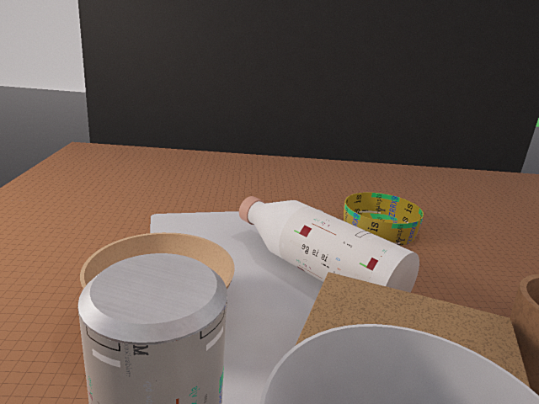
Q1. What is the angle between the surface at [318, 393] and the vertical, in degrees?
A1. about 4°

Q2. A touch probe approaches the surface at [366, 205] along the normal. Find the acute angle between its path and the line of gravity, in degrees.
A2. about 82°

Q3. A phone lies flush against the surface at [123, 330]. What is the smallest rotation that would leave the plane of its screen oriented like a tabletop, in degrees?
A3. about 45°

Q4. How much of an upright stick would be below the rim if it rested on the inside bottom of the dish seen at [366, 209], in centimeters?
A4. about 2.8 cm

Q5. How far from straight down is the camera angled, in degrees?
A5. about 67°

